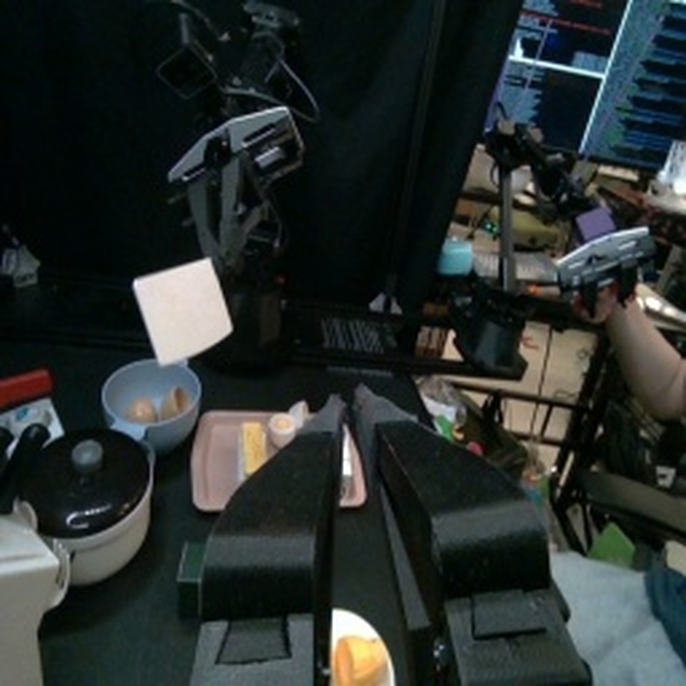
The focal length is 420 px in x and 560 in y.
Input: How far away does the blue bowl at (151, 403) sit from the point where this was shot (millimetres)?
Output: 489mm
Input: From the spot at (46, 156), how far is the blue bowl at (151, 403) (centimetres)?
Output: 36.6cm
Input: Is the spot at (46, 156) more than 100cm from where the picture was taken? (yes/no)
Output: no
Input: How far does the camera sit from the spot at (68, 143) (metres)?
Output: 0.618m
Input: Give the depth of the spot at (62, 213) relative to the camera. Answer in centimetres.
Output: 65.0cm
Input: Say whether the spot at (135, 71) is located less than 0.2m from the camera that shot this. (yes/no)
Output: no
